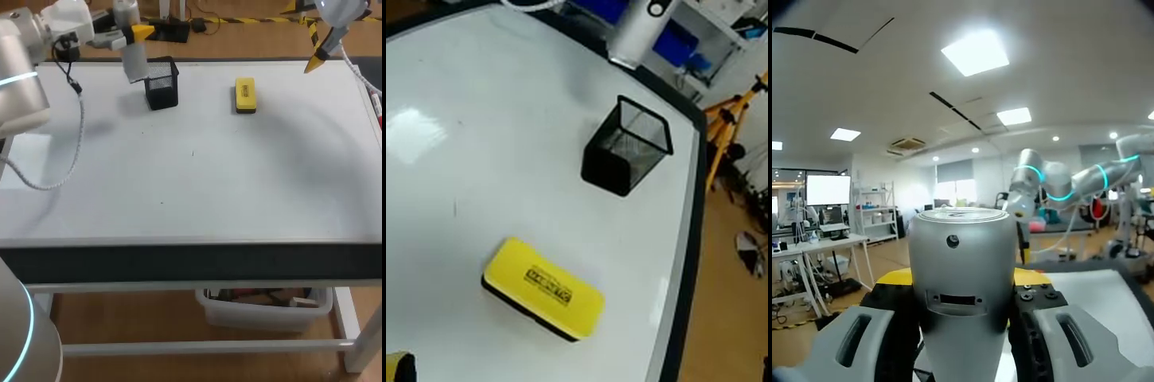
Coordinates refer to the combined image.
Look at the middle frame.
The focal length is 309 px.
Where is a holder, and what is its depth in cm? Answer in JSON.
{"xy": [628, 148], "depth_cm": 35.3}
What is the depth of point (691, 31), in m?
1.834
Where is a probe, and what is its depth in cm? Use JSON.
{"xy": [659, 0], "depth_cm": 26.5}
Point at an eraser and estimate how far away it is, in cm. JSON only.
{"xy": [540, 287], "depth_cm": 26.6}
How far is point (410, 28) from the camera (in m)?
0.399
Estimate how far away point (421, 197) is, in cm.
27.8
